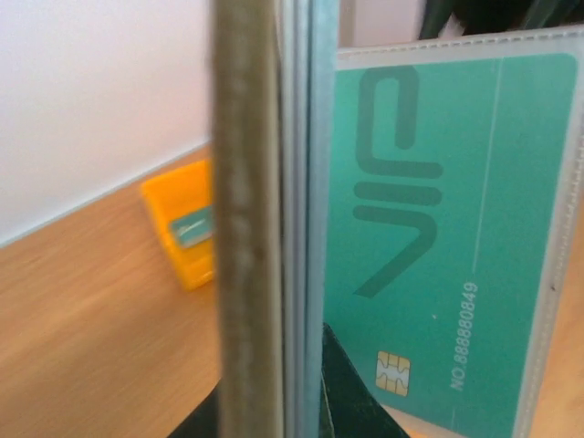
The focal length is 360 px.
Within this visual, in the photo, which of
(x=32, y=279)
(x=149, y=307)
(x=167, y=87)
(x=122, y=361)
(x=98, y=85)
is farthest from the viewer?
(x=167, y=87)

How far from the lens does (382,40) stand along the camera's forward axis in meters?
0.845

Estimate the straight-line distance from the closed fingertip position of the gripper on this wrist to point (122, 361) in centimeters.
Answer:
37.8

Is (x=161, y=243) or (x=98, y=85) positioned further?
(x=98, y=85)

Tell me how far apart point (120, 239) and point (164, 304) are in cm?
15.7

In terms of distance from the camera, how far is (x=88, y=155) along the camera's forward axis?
614 mm

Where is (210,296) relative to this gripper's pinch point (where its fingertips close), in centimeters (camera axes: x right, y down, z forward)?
(-10.2, 6.8, 36.2)

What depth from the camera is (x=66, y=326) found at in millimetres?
436

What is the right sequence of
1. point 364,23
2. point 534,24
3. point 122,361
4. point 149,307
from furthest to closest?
point 364,23
point 149,307
point 122,361
point 534,24

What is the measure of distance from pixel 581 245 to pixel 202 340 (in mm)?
520

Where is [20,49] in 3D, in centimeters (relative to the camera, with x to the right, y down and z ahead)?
(-36.8, -22.8, 48.5)

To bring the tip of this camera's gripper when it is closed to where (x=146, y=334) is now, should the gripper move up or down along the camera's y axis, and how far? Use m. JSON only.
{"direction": "down", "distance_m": 0.106}

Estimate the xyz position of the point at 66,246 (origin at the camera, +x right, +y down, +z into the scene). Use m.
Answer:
(-0.340, 0.046, 0.541)

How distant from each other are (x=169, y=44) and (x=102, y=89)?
0.142 metres

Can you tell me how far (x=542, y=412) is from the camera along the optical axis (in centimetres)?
33.9

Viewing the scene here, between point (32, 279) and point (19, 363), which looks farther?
point (32, 279)

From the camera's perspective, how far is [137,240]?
54.1 cm

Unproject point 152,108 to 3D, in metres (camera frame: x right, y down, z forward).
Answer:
(-0.252, -0.200, 0.657)

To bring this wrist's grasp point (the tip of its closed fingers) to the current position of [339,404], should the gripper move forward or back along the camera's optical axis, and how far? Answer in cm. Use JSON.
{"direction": "back", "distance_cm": 3.8}

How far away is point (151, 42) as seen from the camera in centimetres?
60.2

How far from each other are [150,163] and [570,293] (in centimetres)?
70.5

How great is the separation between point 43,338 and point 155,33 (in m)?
0.495

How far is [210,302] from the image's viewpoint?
1.476ft

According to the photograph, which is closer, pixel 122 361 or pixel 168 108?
pixel 122 361

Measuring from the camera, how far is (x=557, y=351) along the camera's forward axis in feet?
1.250

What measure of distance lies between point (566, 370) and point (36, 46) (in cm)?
76.5

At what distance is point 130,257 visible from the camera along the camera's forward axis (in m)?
0.514
